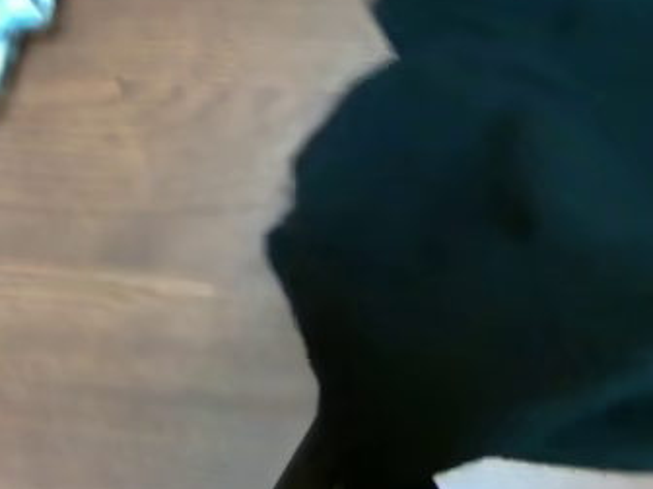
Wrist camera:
> How far does point <603, 200> lie from the point of view of this shot? Report lengths in mm.
~365 millimetres
> How far is point <212, 292> from where the picture was taken? Report lengths in mm.
~401 millimetres
> I need the actual distance from point <525, 4> to point <603, 200>, not the on-screen one. Report lengths in mm.
~131 millimetres
> What's the spatial distance between point <288, 37> and point <257, 200>? Report lengths in mm.
~106 millimetres
